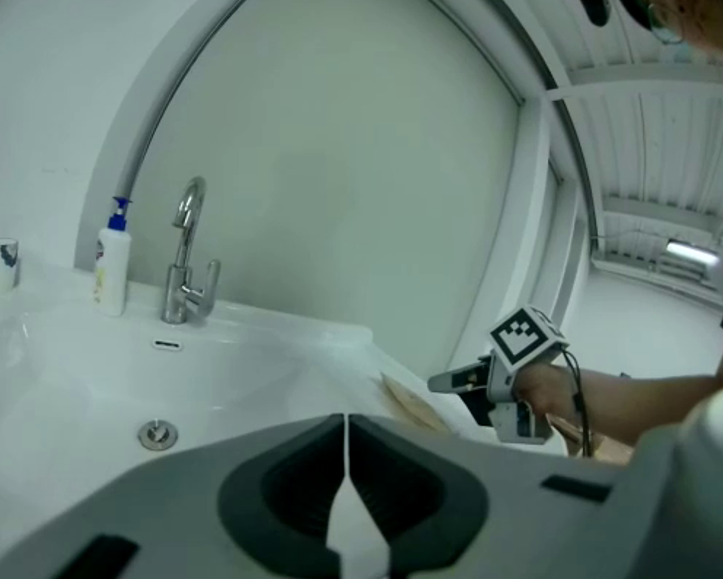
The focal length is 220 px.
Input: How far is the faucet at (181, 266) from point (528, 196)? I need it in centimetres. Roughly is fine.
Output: That's roughly 161 centimetres.
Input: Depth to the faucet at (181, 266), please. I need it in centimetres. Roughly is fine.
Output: About 33 centimetres from the camera.
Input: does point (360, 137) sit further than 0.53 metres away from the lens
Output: yes
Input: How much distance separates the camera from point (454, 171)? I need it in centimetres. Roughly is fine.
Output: 92 centimetres, roughly.
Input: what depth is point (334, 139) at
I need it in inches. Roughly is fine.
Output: I'd say 25 inches.
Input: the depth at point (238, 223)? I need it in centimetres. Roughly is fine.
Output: Estimated at 54 centimetres.
